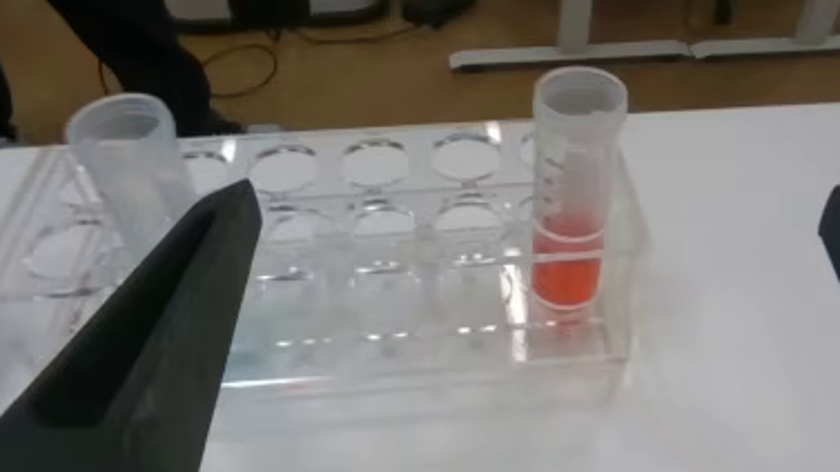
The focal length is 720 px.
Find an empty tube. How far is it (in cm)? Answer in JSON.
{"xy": [121, 150], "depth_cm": 21.9}
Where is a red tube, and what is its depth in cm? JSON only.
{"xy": [575, 203], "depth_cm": 24.9}
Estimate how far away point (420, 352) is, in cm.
30.5
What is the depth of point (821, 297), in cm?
32.5
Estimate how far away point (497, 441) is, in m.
0.277
